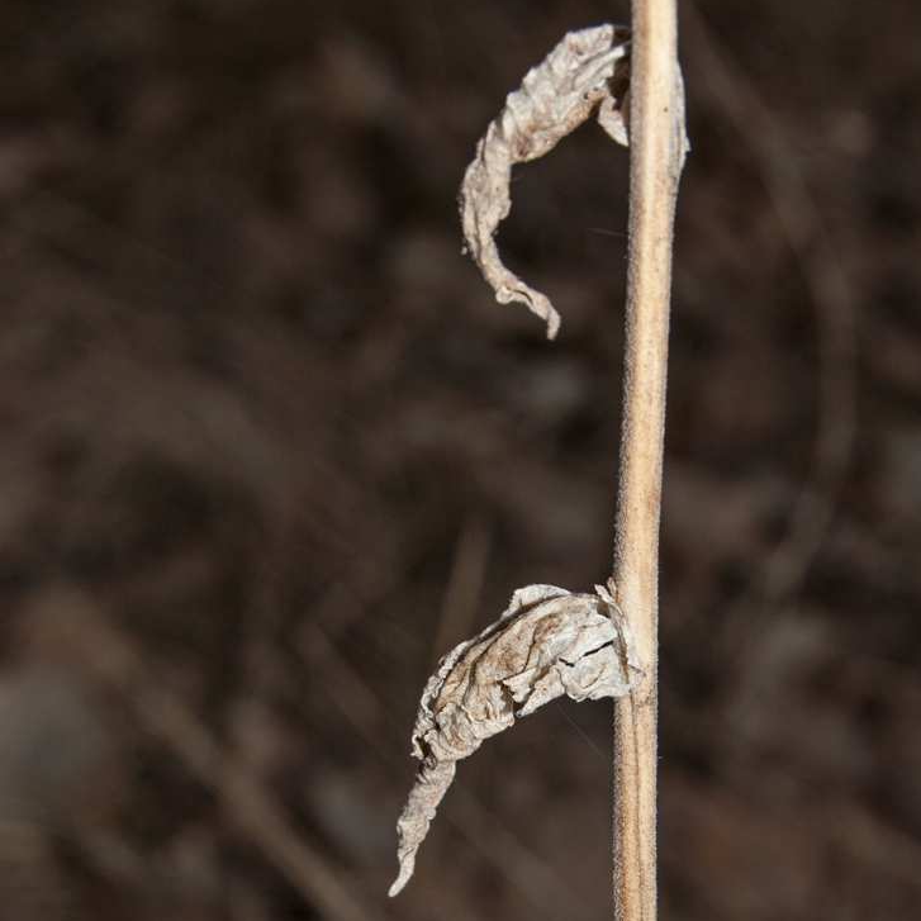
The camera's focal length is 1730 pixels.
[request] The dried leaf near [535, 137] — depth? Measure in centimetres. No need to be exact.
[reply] 20 cm.
